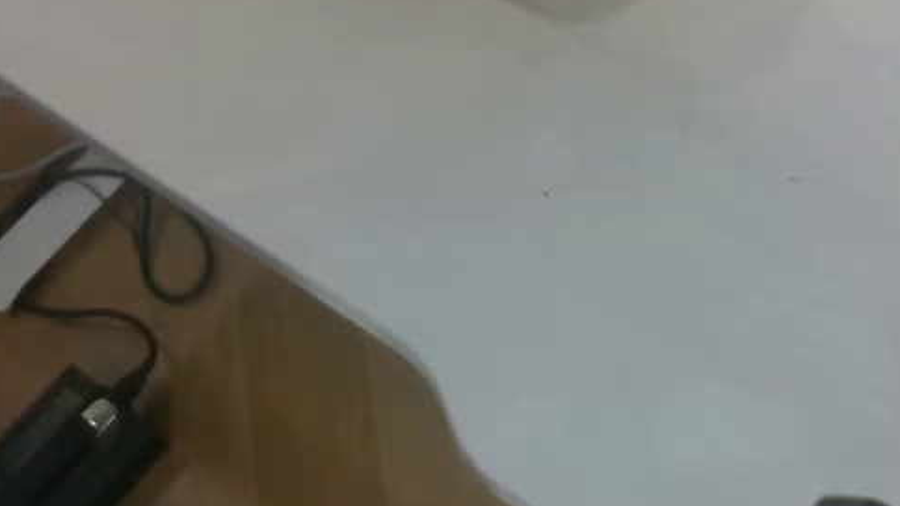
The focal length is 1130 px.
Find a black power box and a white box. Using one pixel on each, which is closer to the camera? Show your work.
Black power box: pixel (66, 439), depth ~ 122.1 cm
White box: pixel (26, 244), depth ~ 134.8 cm
Comparison: 122.1 < 134.8
Closer to the camera: black power box
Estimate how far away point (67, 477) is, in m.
1.233
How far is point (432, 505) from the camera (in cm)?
127.5
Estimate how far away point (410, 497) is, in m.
1.278
